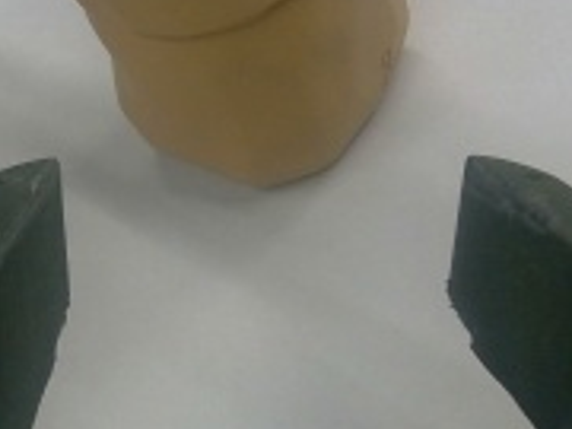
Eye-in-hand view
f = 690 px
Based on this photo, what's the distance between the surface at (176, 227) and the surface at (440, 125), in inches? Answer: Estimated: 3.0 inches.
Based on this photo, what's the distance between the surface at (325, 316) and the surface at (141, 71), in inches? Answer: Estimated: 2.9 inches.
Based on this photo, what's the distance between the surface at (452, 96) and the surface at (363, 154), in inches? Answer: Estimated: 1.2 inches.
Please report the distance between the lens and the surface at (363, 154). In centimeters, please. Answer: 19.4 centimeters, roughly.
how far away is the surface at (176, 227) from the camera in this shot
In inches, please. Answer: 7.5 inches from the camera.
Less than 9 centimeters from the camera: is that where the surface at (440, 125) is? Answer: No.
